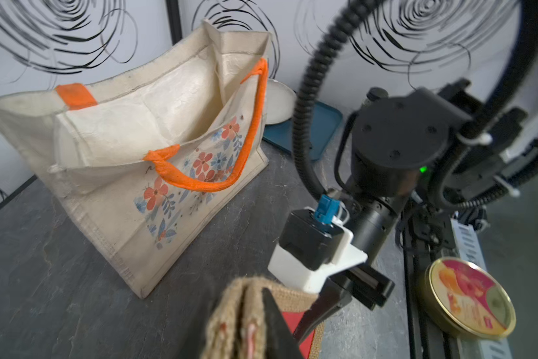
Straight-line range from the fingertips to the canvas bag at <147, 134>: 0.30 metres.
